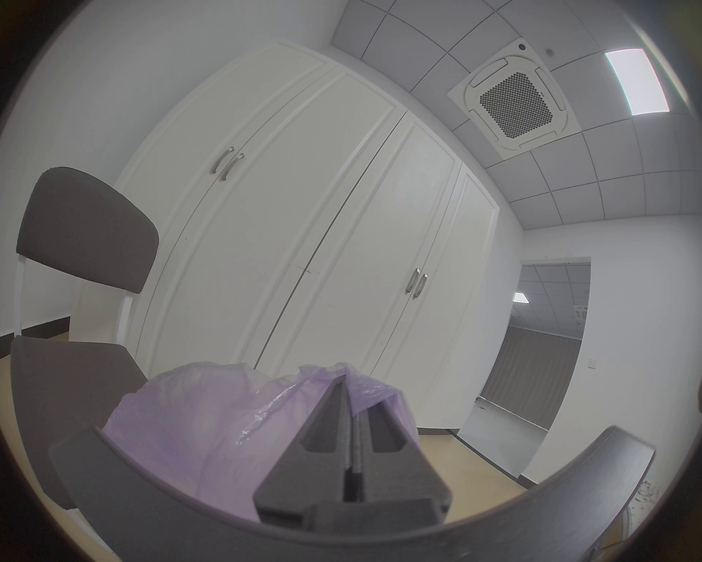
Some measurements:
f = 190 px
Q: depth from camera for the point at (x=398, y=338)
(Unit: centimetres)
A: 71.2
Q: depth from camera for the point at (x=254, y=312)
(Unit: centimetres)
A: 53.3
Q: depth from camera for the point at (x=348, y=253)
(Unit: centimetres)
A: 62.7
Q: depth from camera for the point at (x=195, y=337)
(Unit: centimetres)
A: 46.9
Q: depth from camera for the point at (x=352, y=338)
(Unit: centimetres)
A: 64.6
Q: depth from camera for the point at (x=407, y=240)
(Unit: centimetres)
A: 70.7
